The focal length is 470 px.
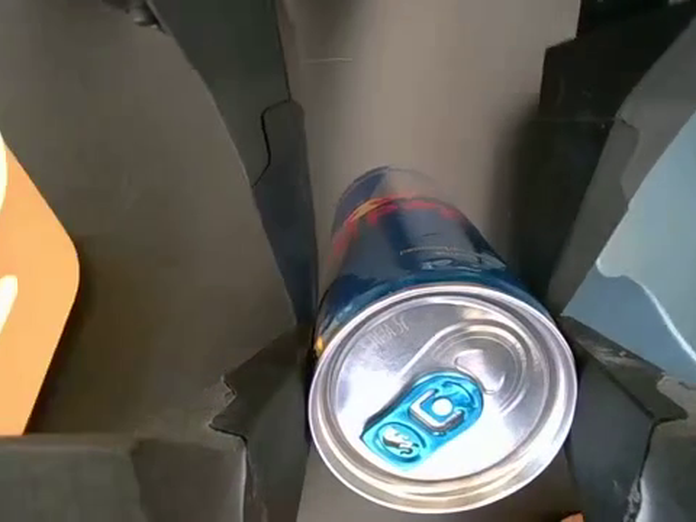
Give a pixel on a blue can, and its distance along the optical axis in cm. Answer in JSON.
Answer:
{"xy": [438, 377], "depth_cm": 8.3}

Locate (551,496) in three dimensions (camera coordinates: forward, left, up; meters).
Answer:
(0.276, -0.123, -0.142)

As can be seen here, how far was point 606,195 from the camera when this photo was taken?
0.348 feet

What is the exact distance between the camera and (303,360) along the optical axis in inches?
3.47

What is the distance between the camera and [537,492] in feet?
0.904

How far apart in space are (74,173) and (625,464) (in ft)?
1.060

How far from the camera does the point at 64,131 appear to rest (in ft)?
1.001

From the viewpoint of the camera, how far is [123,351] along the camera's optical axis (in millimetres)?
273

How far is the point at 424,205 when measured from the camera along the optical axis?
118 millimetres

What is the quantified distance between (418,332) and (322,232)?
0.750 feet

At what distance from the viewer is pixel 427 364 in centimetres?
8.5

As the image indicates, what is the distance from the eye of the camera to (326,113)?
1.092 feet

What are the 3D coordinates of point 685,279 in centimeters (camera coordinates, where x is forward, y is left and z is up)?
(33.0, -24.7, -1.3)

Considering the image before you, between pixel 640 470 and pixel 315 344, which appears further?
pixel 315 344

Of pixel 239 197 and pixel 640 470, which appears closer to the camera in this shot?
pixel 640 470

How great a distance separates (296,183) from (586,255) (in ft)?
0.237

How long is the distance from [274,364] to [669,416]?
0.060 metres

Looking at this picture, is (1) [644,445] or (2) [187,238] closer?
(1) [644,445]
